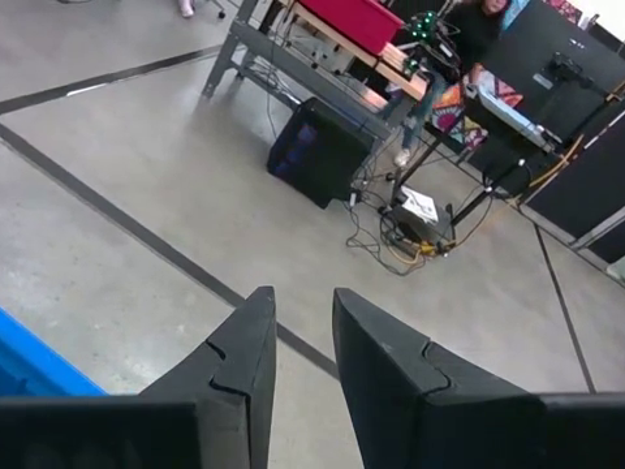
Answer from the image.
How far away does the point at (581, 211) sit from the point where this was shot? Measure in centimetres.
500.2
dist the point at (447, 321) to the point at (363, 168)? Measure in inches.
43.1
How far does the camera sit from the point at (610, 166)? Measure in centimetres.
466.9
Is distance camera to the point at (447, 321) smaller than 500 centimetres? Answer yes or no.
yes
